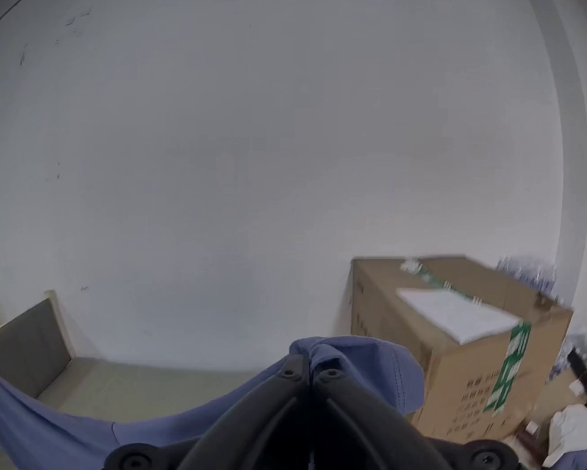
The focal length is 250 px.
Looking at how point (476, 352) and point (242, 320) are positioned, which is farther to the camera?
point (242, 320)

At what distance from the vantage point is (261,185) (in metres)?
0.926

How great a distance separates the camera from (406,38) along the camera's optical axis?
0.811m

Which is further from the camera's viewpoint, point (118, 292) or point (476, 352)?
point (118, 292)

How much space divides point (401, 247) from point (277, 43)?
3.168ft

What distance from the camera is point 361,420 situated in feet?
0.193

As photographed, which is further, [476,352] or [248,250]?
[248,250]

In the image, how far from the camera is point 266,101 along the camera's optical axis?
2.837 ft

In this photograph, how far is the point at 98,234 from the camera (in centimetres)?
92.3

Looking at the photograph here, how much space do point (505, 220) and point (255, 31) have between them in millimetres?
1433

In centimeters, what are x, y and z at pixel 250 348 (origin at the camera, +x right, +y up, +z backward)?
(-19.8, -50.4, -105.0)

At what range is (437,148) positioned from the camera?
0.912 m

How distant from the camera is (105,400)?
72.1cm

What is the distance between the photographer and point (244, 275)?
3.243ft

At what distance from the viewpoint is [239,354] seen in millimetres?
1053

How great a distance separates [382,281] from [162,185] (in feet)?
2.839

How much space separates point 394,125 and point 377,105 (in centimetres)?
10.0

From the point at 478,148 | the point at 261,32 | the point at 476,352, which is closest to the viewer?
the point at 476,352

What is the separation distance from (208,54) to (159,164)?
47.8cm

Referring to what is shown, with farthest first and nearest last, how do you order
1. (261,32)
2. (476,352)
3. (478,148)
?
1. (478,148)
2. (261,32)
3. (476,352)

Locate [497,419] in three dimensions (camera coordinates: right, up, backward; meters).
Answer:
(0.631, -0.564, -0.469)

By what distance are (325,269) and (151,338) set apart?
0.879 m

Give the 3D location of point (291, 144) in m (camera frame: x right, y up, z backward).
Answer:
(-0.008, 0.331, -0.900)
